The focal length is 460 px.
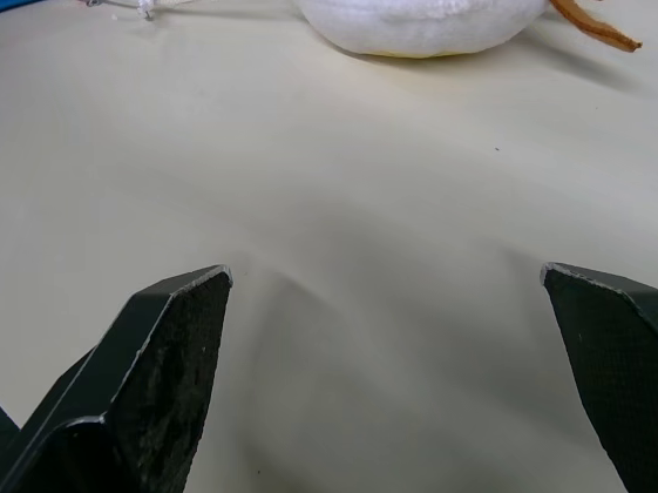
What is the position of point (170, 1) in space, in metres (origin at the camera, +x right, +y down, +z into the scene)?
(-0.075, -0.116, 0.220)

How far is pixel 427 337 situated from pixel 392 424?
0.023m

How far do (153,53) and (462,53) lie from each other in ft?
0.430

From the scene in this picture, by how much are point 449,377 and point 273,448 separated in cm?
4.2

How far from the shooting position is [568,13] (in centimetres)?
17.0

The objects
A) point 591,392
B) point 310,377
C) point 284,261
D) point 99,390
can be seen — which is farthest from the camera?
point 284,261

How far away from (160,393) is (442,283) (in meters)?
0.074

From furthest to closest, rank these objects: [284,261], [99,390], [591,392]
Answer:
[284,261] → [591,392] → [99,390]

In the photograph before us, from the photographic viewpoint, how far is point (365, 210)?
134mm

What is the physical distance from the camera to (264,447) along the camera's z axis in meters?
0.096

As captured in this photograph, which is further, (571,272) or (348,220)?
(348,220)

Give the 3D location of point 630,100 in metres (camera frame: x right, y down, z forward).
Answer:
(0.106, -0.052, 0.158)

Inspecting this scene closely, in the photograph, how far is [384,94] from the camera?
168mm

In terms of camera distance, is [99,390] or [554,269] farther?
[554,269]

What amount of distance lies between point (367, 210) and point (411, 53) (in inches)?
2.93

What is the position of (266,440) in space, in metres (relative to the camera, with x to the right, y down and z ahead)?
(-0.013, 0.041, 0.097)

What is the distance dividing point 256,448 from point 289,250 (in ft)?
0.174

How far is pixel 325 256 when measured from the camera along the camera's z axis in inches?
5.00

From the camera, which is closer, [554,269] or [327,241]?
[554,269]

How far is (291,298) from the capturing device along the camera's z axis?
120 mm

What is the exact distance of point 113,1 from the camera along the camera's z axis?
0.739 ft

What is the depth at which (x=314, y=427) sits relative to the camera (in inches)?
3.92

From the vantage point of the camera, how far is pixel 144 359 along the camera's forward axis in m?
0.062
